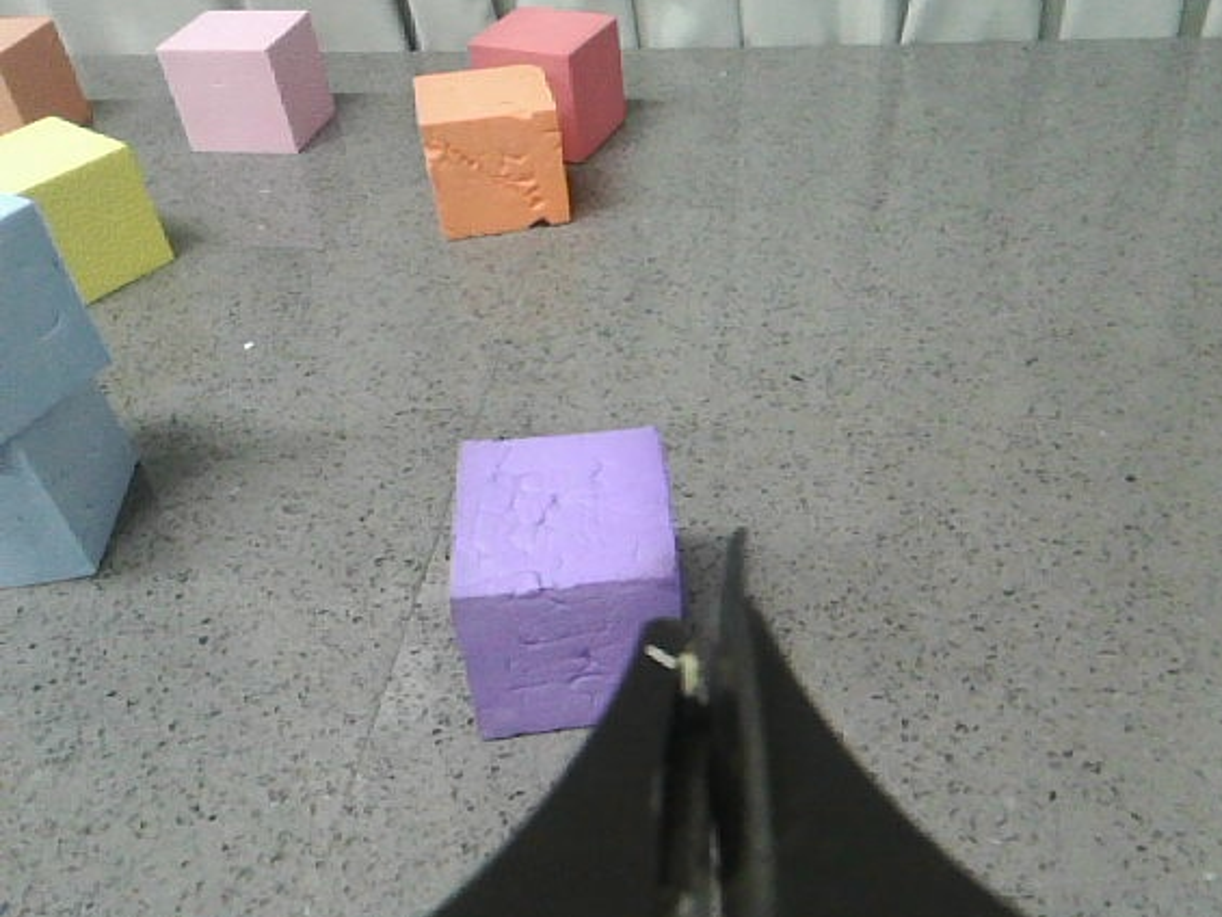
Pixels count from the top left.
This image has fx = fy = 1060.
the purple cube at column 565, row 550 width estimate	6 cm
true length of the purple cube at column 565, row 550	8 cm
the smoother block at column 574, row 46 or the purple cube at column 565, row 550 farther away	the smoother block
